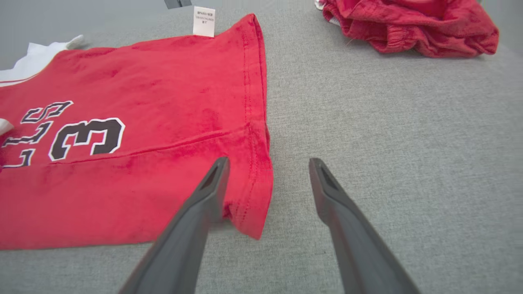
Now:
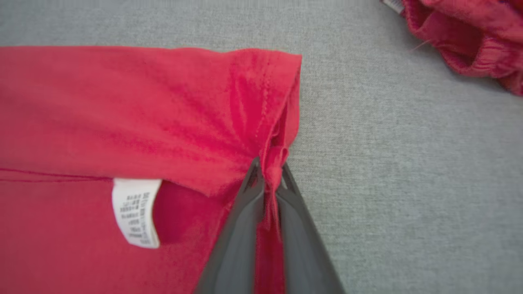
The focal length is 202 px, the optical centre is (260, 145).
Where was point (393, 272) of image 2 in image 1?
[346, 167]
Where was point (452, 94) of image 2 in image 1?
[380, 66]
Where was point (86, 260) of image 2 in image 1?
[168, 184]
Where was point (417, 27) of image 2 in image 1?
[347, 31]
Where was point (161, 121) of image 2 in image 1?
[200, 110]
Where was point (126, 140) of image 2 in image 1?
[182, 122]
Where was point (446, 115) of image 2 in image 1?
[376, 79]
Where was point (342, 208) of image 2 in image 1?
[310, 138]
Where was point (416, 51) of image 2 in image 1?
[353, 46]
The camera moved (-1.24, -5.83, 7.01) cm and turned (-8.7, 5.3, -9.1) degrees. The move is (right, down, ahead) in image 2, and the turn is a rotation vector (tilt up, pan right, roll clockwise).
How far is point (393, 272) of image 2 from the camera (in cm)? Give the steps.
Match in image 1: (346, 167)
Lens distortion: small
With the camera's turn undone = (346, 167) rotated by (8.7, -5.3, 9.1) degrees = (322, 147)
Shift in y = 147 - 272 = -125 px
Pixels from centre = 147 - 145 = 2 px
Depth = (focal length · move down - pixels from centre · move ahead) / shift = (202 · (-5.83) - 2 · 7.01) / (-125) = (-1177.66 - 14.02) / (-125) = -1191.68 / (-125) = 9.5 cm
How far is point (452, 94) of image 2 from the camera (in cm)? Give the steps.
Match in image 1: (380, 66)
Lens distortion: too large to triangulate
Depth by eye ≈ 13.3 cm
